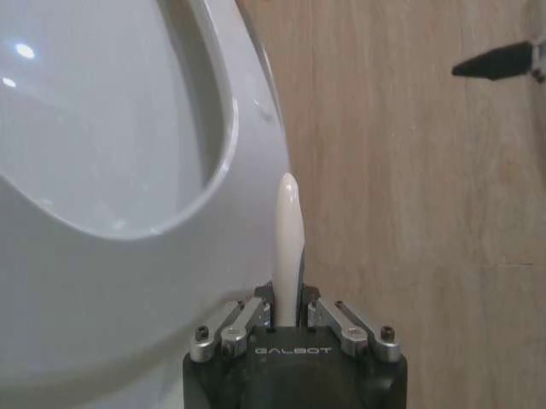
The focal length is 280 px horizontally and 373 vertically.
Which is closest to the camera between the toilet brush at (287,247) and the point at (50,125)? Answer: Should be the toilet brush at (287,247).
Which is closest to the camera between the point at (508,62) and the point at (197,208)? Answer: Should be the point at (197,208).
Which is closest to the camera between the point at (488,210) and the point at (368,131)? Answer: Should be the point at (488,210).
Which is closest to the camera between the point at (330,267) and the point at (197,37)? Answer: Should be the point at (197,37).
need distance the point at (508,62) to the toilet brush at (287,247)
Roughly is fine. Answer: Best guess: 0.27 metres.
How far is the point at (197,37) from the point at (197,208)? Roughly is fine. Answer: That's roughly 0.17 metres.
